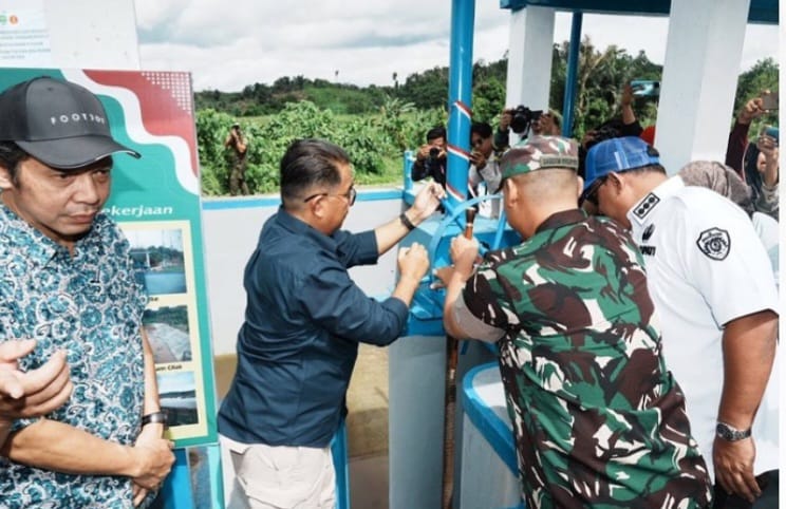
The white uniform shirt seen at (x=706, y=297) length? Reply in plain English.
About 0.76 metres.
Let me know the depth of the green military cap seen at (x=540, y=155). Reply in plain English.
Estimated at 1.54 metres.
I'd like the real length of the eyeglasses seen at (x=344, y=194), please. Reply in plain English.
Looks like 0.14 metres.
